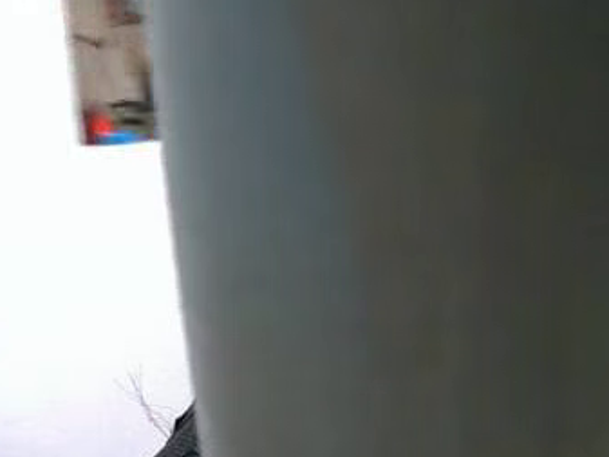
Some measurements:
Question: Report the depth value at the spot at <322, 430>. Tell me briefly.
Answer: 2.0 inches.

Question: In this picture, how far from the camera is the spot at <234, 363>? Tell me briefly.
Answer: Around 2.1 inches.

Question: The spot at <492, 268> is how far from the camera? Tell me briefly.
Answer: 1.7 inches from the camera.

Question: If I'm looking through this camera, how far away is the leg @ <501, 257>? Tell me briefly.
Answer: Somewhere near 1.7 inches.

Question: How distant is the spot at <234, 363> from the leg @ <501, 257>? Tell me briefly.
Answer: Roughly 0.8 inches.

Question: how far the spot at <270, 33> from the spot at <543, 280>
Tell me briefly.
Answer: Looks like 0.8 inches.

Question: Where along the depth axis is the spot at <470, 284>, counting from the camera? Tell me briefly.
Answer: Roughly 1.7 inches.

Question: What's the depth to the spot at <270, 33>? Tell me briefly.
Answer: 1.7 inches or so.

